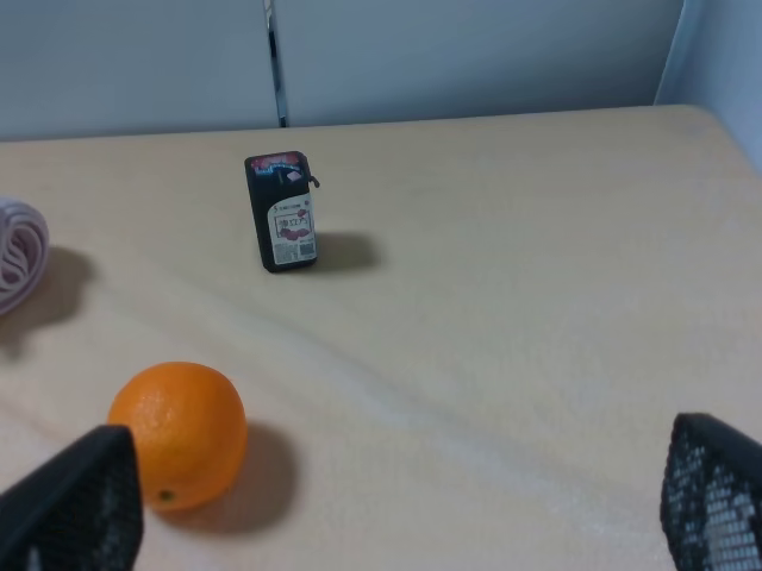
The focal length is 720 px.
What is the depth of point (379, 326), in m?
0.50
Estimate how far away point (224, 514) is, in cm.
40.1
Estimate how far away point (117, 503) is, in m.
0.10
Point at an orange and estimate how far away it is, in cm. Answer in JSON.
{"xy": [181, 409], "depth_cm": 36.6}
